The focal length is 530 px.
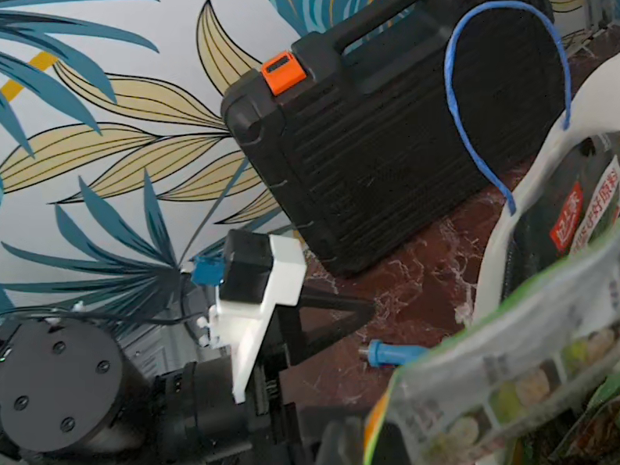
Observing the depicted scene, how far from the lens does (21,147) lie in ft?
2.02

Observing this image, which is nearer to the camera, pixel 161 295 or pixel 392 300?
pixel 392 300

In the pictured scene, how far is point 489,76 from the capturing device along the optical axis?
56.2 centimetres

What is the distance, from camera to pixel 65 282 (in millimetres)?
737

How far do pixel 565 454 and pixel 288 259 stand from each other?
26.7 cm

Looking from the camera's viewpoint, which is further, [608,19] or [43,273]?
[608,19]

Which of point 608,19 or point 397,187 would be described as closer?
point 397,187

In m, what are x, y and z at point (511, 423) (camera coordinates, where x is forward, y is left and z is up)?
(0.115, -0.043, -0.037)

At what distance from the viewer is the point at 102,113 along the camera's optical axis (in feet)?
2.04

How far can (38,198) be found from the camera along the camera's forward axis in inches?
25.84

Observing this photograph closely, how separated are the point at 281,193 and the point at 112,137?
0.735 ft

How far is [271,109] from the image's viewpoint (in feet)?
1.65

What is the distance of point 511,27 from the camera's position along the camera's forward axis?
0.53m

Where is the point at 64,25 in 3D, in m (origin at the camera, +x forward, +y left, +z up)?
(0.554, 0.252, 0.203)

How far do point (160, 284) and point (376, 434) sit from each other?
29.23 inches

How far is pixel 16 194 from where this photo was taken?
64.6cm

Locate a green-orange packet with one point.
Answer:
[605,272]

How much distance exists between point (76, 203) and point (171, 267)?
0.522 feet
